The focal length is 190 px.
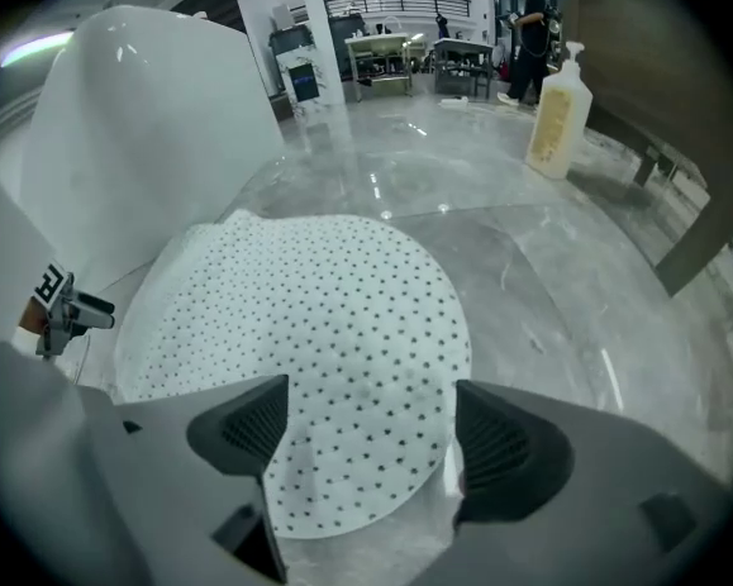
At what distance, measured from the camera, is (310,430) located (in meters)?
0.13

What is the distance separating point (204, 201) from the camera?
1.099 feet

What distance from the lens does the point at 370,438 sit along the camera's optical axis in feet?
0.41

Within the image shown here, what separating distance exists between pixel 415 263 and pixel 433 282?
0.100 feet

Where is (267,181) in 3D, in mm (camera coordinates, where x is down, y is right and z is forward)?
(-311, -279, 449)

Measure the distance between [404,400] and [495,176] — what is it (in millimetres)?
425

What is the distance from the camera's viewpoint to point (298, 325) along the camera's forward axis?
18.5cm

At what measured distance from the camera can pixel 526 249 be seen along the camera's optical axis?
196 millimetres

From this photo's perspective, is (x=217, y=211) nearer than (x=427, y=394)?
No

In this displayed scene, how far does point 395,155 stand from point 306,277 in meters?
0.40

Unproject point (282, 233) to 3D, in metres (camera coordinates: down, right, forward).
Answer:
(-0.094, -0.133, 0.278)

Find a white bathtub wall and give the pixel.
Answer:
(138,125)

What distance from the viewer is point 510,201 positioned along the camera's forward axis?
250 mm

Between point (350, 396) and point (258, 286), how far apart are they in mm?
173

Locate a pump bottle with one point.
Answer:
(558, 110)

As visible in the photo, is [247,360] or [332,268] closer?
[247,360]

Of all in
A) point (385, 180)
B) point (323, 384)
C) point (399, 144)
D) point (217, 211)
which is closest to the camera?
point (323, 384)

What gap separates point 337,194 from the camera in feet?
1.08

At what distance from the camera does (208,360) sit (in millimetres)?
173
